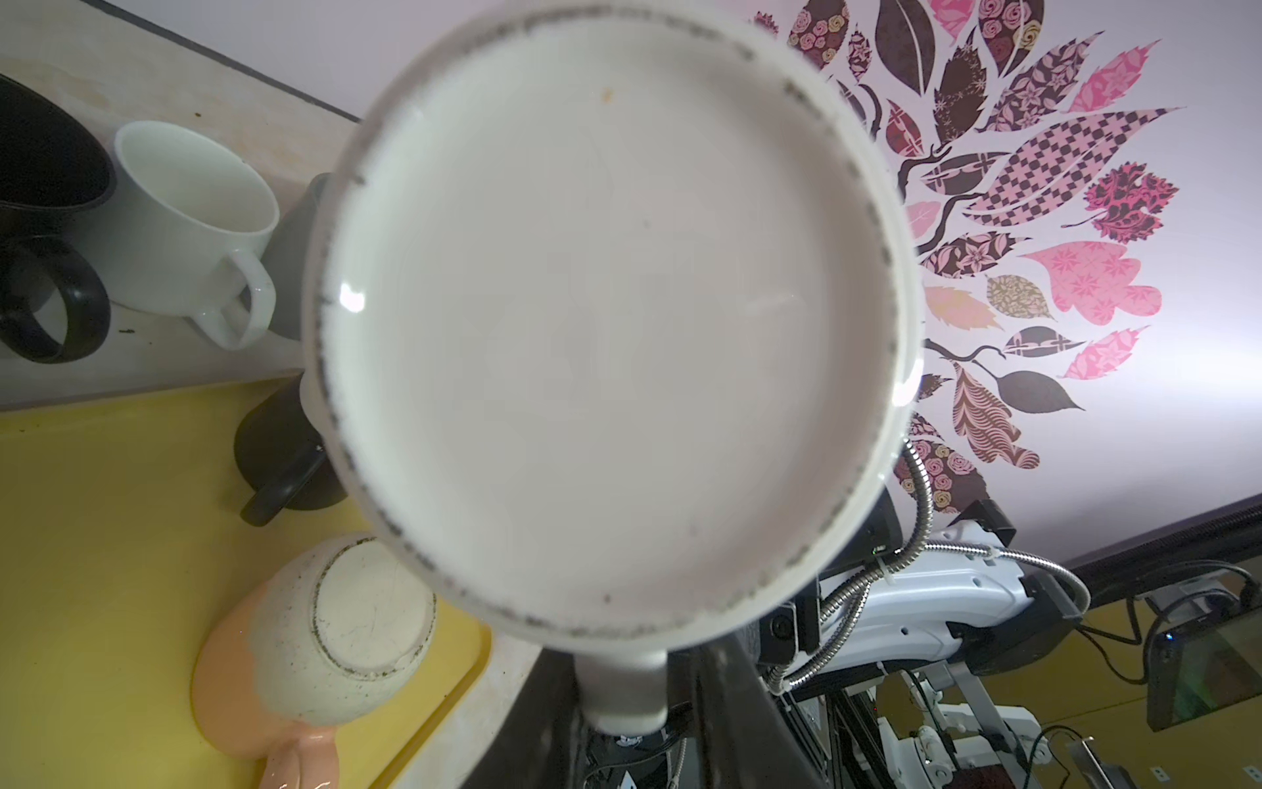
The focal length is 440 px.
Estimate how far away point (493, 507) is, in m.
0.055
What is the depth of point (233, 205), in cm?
32.4
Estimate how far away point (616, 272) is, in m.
0.053
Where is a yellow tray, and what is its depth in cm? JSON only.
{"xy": [133, 557], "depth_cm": 23.7}
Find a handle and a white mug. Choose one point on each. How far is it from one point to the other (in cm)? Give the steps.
Handle: at (217, 321), depth: about 32.1 cm
White mug: at (173, 244), depth: about 26.9 cm
Offset in the image plane: about 4.4 cm
Depth offset = 32.1 - 26.9 = 5.2 cm
Straight-line distance = sqrt(offset in the image plane^2 + depth offset^2) = sqrt(4.4^2 + 5.2^2) = 6.8 cm
